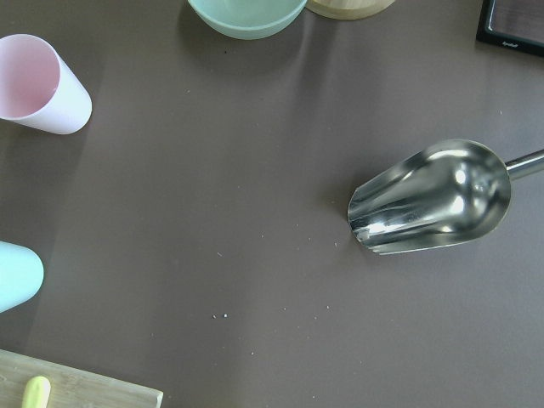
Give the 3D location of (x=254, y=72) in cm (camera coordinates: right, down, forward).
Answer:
(-2.0, -14.0, 42.2)

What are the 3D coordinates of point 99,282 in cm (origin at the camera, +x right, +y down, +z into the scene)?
(-17.5, 8.1, 39.6)

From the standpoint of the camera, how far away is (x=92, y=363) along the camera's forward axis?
1.271ft

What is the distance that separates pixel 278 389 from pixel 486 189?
0.917 feet

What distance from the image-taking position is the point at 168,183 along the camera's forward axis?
408mm

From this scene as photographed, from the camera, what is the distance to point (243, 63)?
1.388 feet

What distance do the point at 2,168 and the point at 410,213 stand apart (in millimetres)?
421

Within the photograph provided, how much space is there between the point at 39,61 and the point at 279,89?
233 mm

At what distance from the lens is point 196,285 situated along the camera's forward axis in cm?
39.6

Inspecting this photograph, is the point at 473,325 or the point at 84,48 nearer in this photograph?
the point at 473,325

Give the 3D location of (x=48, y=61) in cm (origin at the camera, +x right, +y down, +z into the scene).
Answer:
(-21.2, -13.4, 37.1)

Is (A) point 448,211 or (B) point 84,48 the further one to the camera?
(B) point 84,48

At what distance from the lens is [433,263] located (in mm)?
400

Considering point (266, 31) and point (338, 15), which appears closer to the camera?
point (266, 31)

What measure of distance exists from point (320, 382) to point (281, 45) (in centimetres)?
35.2

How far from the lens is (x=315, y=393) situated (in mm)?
385

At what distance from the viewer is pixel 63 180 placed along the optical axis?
40.8 centimetres

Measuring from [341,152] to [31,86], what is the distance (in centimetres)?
32.1

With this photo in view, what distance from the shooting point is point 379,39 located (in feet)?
1.402

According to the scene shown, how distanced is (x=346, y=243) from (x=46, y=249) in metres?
0.306

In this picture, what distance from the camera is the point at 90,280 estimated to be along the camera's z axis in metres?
0.396
